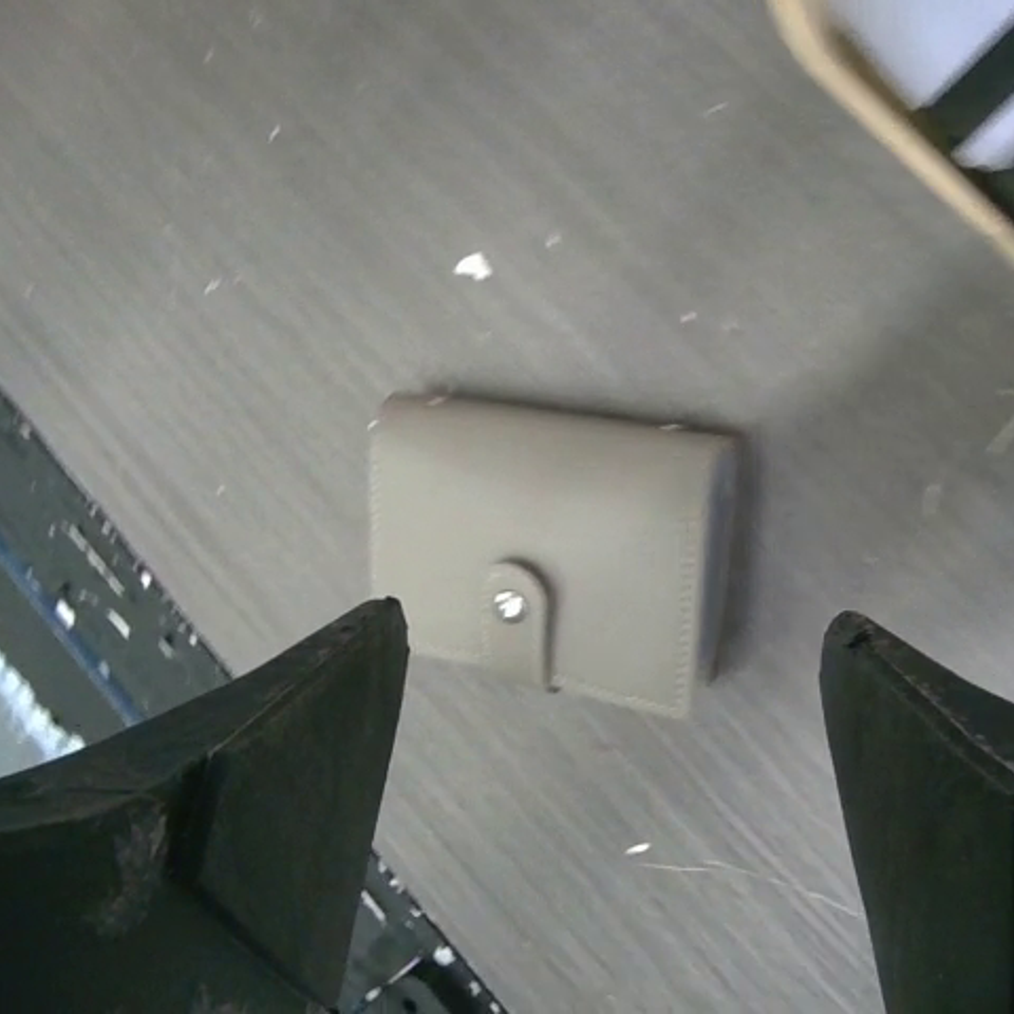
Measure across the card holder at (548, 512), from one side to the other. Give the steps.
True size ≈ 7.6 cm
Edges: (524, 683), (562, 413)
Size in the image = √((562 - 524)² + (683 - 413)²) = 273 px
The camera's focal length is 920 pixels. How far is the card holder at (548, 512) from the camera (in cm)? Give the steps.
Depth = focal length × true size / size in the image = 920 × 7.6 / 273 = 25.6 cm
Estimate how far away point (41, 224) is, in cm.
33.8
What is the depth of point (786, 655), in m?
0.251
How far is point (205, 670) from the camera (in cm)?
35.6
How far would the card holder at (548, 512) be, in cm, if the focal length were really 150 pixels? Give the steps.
Depth = focal length × true size / size in the image = 150 × 7.6 / 273 = 4.2 cm
